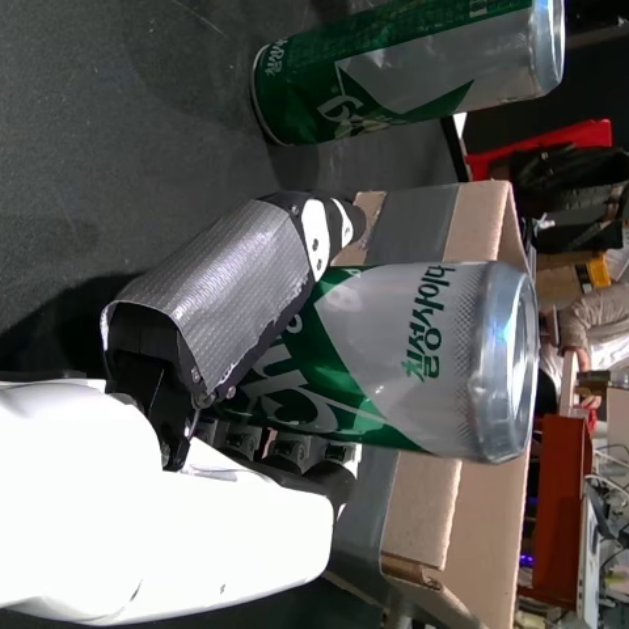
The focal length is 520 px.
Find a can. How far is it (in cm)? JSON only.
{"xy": [414, 347], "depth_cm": 13.0}
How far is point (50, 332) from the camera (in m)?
0.165
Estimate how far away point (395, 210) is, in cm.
31.4
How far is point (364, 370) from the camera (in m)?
0.137
